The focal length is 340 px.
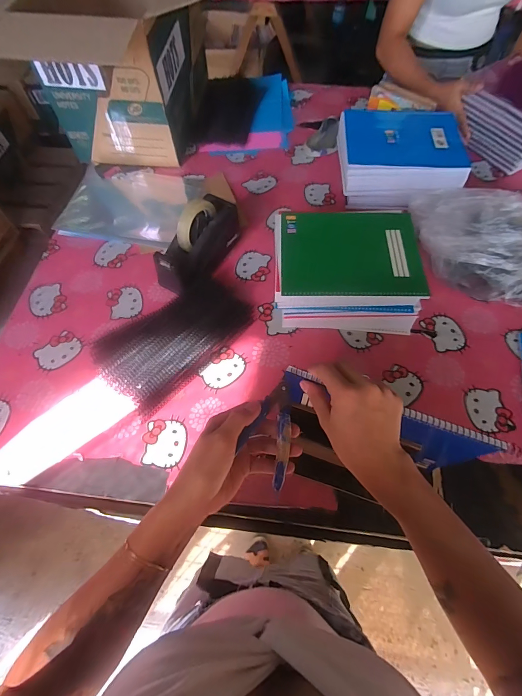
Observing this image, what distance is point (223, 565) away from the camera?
59.7 centimetres

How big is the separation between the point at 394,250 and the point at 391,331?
0.492 feet

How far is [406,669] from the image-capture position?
3.745ft

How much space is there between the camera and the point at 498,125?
853 mm

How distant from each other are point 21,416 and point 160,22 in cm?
82.3

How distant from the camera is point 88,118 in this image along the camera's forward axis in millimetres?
834

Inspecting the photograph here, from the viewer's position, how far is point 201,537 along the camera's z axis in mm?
1285

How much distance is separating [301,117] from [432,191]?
54.8 centimetres

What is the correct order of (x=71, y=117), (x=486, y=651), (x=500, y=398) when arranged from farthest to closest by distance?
(x=71, y=117), (x=500, y=398), (x=486, y=651)

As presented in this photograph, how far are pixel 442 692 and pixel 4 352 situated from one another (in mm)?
1638

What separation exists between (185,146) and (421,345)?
2.592ft

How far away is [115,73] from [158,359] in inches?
24.78

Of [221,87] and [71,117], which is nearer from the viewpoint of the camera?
[71,117]

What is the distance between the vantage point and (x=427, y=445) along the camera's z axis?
21.60 inches

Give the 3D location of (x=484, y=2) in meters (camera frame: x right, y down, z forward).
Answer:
(0.602, -0.926, 0.926)

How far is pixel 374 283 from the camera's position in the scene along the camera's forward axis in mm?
590

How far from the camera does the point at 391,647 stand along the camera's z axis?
3.744 feet

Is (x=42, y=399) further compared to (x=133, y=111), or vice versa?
(x=133, y=111)

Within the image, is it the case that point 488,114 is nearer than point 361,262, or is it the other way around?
point 361,262

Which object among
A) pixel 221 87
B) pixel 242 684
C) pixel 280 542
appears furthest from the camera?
pixel 280 542

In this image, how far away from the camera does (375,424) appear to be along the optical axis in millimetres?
324

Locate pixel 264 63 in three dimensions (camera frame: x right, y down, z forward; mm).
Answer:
(22, -1718, 2087)

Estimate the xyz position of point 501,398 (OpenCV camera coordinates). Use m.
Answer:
(0.426, 0.090, 0.596)
